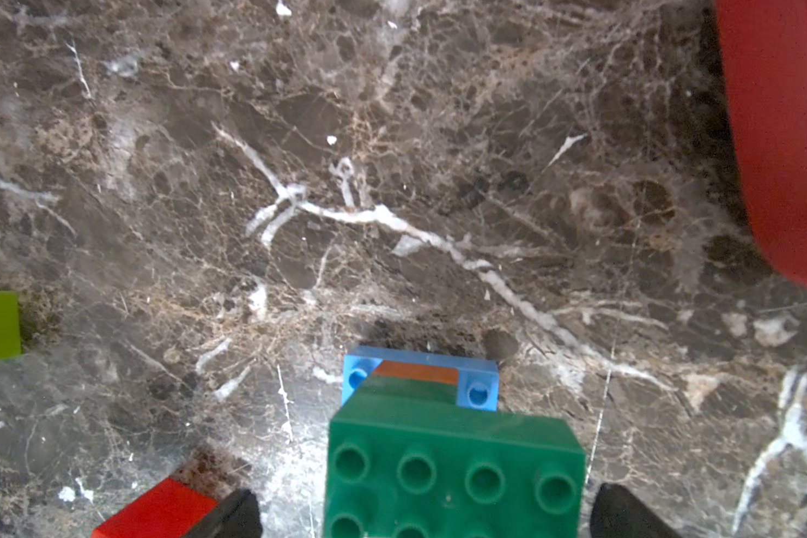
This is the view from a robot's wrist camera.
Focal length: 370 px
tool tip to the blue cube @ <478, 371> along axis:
0.061 m
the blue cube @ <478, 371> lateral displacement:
right: 0.020 m
